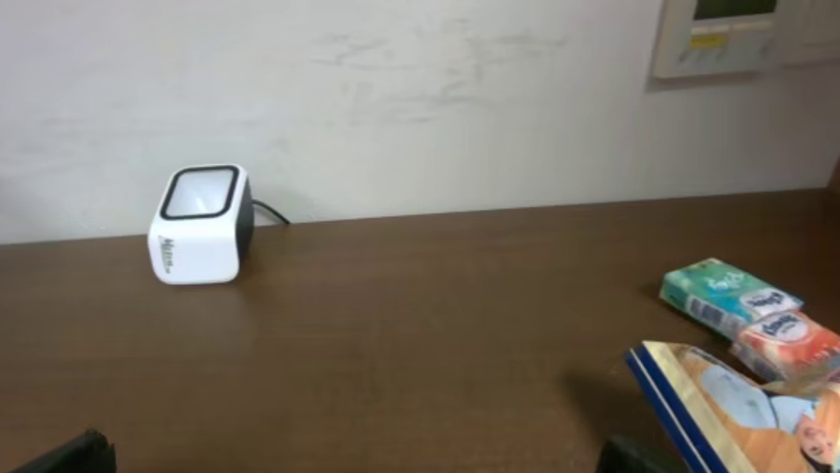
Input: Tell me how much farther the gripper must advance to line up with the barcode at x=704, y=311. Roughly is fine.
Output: It's 26 cm.
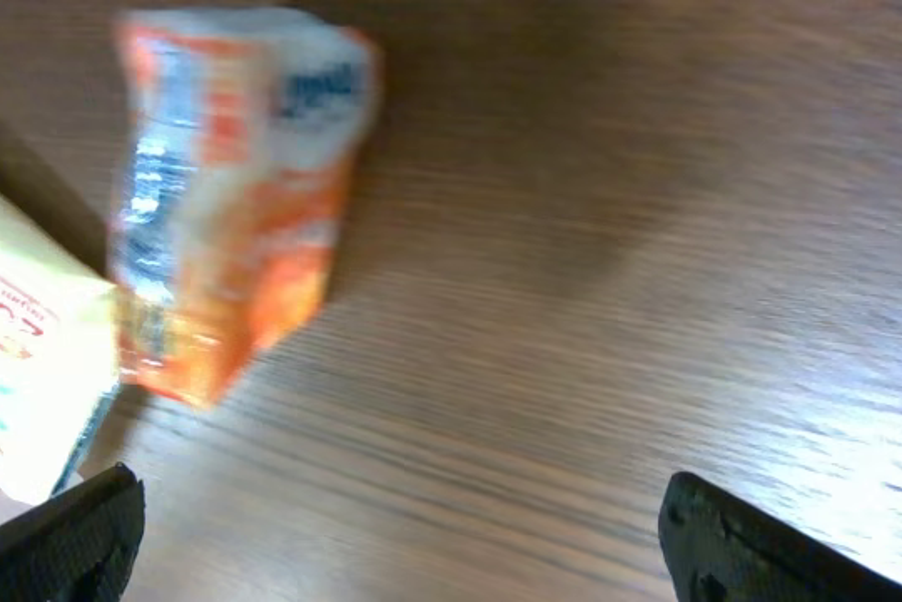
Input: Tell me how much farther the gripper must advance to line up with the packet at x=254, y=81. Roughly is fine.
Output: It's 2 cm.
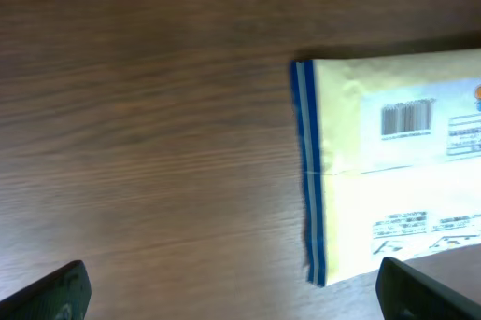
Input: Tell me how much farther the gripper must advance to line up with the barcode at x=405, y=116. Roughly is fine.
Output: It's 8 cm.
